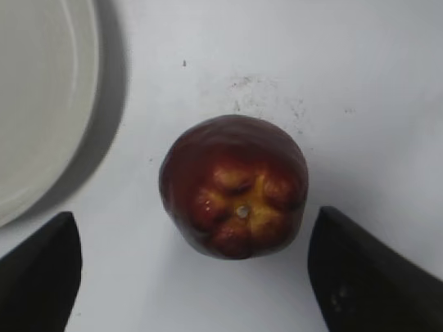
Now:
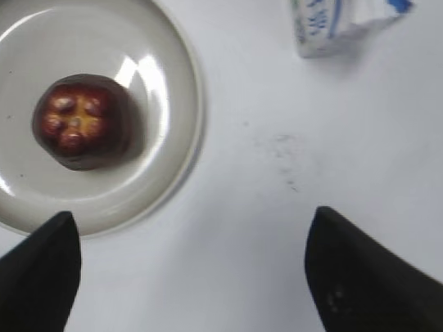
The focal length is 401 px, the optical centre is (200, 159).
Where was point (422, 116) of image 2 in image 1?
out of view
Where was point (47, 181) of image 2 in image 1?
out of view
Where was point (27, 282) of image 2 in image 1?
on the gripper
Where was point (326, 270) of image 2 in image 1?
on the gripper
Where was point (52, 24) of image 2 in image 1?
out of view
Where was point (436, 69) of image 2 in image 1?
out of view
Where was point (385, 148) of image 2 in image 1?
out of view
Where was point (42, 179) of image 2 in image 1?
out of view
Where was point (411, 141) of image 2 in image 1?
out of view
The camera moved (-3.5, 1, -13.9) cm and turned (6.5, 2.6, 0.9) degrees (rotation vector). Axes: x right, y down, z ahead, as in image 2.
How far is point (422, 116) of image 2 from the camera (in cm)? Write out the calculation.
Same point in image 1: out of view, so can't triangulate
Depth ≈ 28.6 cm
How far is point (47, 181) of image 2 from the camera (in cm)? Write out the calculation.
Same point in image 1: out of view, so can't triangulate
Depth ≈ 30.1 cm
